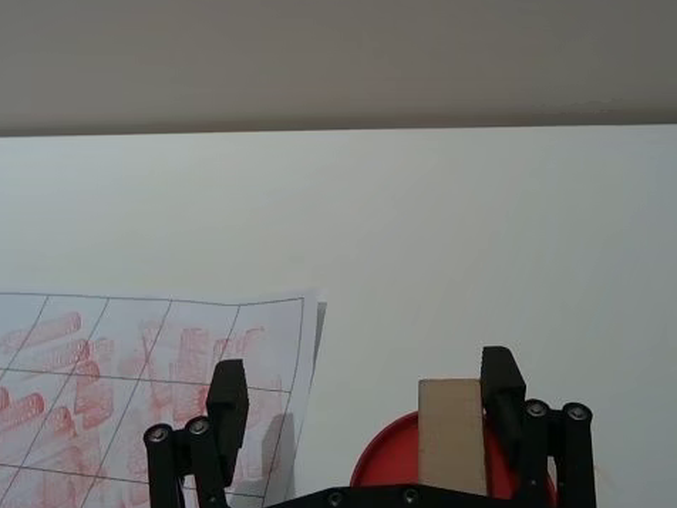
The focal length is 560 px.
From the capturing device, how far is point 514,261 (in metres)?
0.242

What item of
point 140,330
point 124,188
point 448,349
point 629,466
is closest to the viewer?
point 629,466

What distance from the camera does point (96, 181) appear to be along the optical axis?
319mm

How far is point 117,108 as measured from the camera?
13.59 inches

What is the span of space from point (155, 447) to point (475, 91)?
0.232 m

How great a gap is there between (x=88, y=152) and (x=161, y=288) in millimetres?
127

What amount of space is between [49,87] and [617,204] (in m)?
0.328

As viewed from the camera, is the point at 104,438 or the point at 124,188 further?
the point at 124,188

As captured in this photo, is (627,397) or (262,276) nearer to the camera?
(627,397)

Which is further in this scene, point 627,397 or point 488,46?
point 488,46

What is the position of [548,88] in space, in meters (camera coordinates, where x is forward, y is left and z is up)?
(0.282, -0.108, 0.085)

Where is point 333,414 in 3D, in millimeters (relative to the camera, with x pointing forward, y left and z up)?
(218, 2, -62)

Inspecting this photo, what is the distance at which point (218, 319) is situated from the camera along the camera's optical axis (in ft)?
0.816

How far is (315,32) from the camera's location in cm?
28.2

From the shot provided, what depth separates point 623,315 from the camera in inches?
8.71

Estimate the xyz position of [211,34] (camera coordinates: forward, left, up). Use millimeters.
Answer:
(295, 68, 117)

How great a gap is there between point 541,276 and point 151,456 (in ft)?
0.546

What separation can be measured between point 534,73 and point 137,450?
25.0 cm

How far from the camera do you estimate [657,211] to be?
9.58 inches

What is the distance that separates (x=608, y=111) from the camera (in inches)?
11.26

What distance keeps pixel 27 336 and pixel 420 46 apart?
9.18 inches

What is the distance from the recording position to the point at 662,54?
0.845ft

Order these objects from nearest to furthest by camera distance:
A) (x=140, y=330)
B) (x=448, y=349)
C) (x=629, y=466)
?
1. (x=629, y=466)
2. (x=448, y=349)
3. (x=140, y=330)
